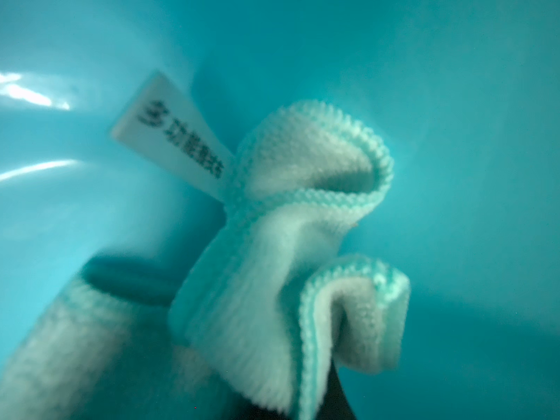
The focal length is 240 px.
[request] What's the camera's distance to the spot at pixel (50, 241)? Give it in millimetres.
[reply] about 70 millimetres
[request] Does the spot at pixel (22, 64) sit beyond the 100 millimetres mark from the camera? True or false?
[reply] false
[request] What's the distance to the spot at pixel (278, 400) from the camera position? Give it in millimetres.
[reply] about 62 millimetres
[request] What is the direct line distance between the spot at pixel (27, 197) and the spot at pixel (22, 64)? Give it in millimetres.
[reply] about 29 millimetres
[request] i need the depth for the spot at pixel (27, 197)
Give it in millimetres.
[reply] about 64 millimetres
